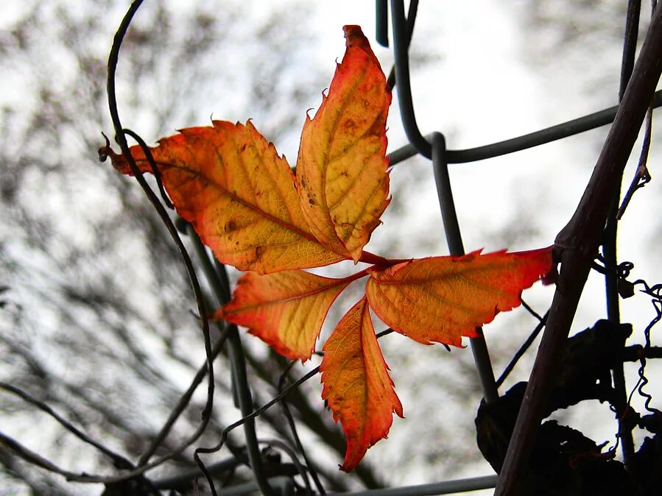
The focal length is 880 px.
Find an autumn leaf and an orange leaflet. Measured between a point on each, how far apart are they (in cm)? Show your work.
Autumn leaf: pixel (324, 235), depth ≈ 16.9 cm
Orange leaflet: pixel (236, 196), depth ≈ 17.2 cm
Difference across the image ≈ 1.9 cm
Depth difference = 17.2 − 16.9 = 0.3 cm
Total distance = √(difference across the image² + depth difference²) = √(1.9² + 0.3²) = 1.9 cm
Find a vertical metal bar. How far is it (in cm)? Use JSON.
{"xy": [458, 252], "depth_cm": 20.2}
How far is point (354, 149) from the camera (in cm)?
16.0
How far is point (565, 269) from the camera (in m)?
0.149
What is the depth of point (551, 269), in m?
0.149
